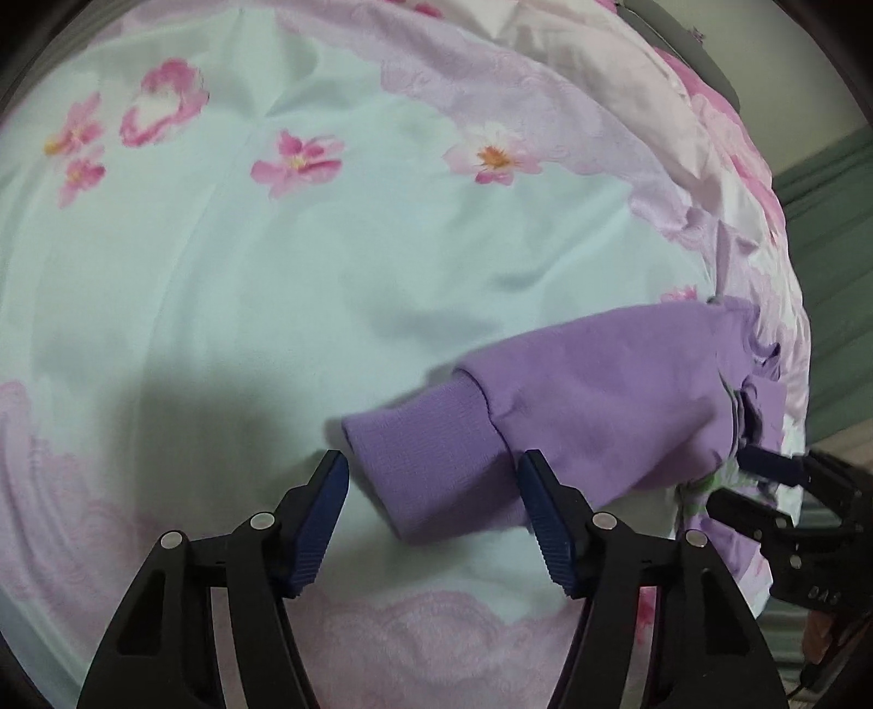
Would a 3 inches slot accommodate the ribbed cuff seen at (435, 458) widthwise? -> yes
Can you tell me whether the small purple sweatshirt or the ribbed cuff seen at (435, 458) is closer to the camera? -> the ribbed cuff
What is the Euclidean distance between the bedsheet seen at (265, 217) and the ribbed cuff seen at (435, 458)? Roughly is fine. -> 5 inches
